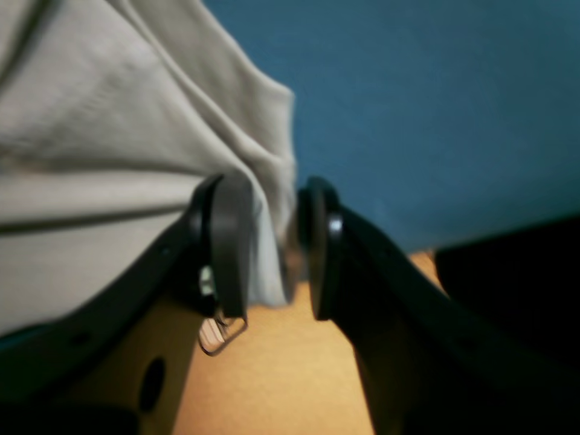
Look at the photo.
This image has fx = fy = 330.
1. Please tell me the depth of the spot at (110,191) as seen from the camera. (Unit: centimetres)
11.6
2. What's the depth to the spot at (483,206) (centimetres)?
11.7
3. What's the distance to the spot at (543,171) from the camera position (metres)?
0.113
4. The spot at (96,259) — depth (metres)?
0.122
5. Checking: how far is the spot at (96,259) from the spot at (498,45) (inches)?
6.0
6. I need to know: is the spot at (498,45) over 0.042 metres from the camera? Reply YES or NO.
YES
